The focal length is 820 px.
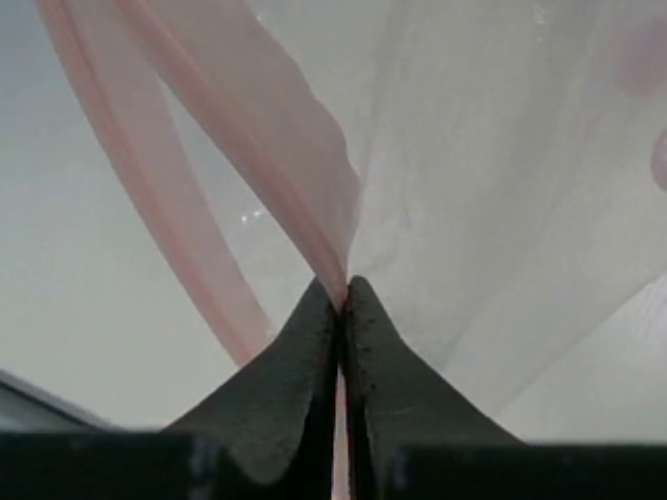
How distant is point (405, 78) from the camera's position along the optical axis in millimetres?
369

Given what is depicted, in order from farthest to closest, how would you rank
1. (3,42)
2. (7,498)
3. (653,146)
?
(3,42), (653,146), (7,498)

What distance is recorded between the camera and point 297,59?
0.374 metres

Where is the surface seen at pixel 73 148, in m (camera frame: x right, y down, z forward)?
(-0.136, -0.054, 0.422)

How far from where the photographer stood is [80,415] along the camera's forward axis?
0.470 m

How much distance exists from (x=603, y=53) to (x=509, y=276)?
0.111 metres

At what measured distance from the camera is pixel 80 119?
0.414 meters

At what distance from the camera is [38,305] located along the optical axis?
1.491 ft

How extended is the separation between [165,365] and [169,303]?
37 mm

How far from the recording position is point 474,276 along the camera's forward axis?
1.277 feet

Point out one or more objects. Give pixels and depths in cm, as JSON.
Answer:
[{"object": "zip-top bag", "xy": [647, 9], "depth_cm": 33.7}]

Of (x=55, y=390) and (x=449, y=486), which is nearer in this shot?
(x=449, y=486)

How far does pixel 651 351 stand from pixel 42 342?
1.066 feet

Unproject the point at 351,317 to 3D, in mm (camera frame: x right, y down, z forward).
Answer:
(3, 11, 134)

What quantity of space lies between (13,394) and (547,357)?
0.994 ft

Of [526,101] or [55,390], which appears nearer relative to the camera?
[526,101]

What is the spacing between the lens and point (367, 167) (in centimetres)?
38.5

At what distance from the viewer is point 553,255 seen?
379 mm
